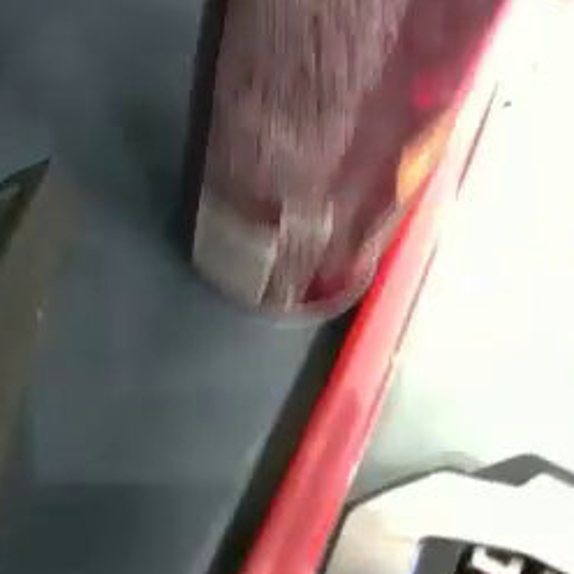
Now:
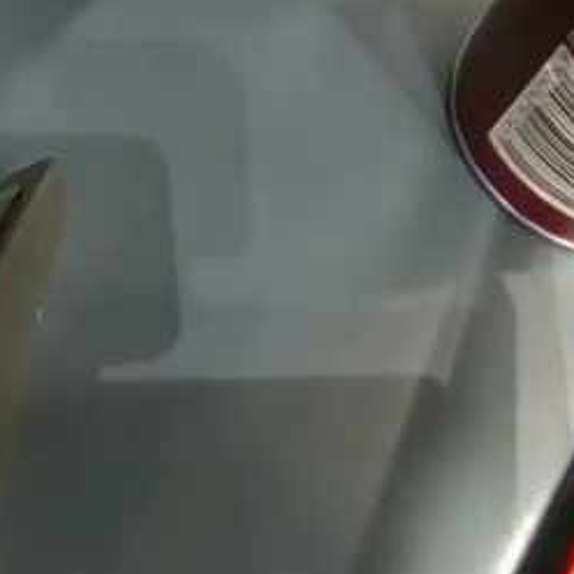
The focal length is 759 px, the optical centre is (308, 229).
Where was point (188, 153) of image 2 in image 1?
out of view
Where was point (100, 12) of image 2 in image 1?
out of view
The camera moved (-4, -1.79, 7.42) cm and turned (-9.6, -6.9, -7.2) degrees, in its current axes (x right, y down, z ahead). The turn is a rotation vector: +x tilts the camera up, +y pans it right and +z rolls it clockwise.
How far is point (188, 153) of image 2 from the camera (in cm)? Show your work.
In image 1: out of view, so can't triangulate
Depth by eye ≈ 15.1 cm
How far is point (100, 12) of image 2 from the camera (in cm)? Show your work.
In image 1: out of view, so can't triangulate
Depth by eye ≈ 16.0 cm
